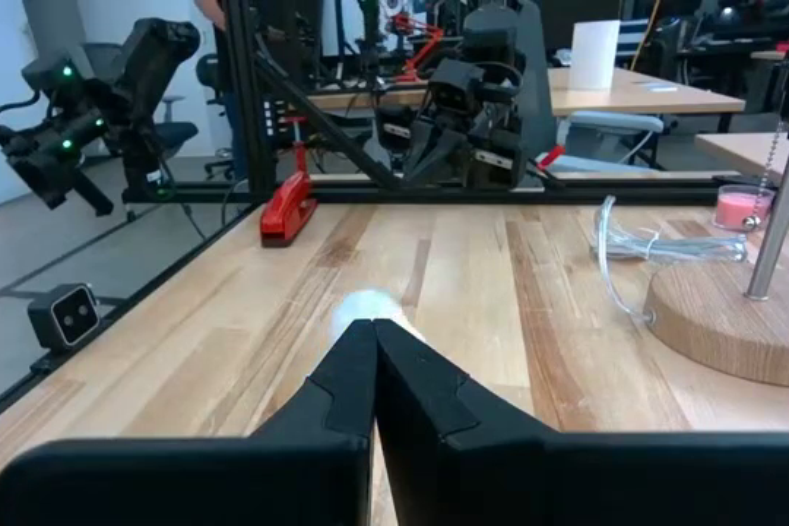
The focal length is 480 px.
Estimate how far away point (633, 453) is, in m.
0.035
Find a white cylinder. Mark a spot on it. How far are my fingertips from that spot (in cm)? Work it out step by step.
Where the fingertips would meet: pixel (386, 341), depth ≈ 10.9 cm
White cylinder: pixel (595, 34), depth ≈ 188.4 cm
Ahead = object depth − fingertip depth = 188.4 − 10.9 = 177.5 cm
Right of the fingertips ≈ 101.4 cm
Down from the fingertips ≈ -92.5 cm
Total distance = √(ahead² + right² + down²) = √(177.5² + 101.4² + (-92.5)²) = 224.4 cm
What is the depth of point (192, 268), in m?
0.574
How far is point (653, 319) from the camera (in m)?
0.382
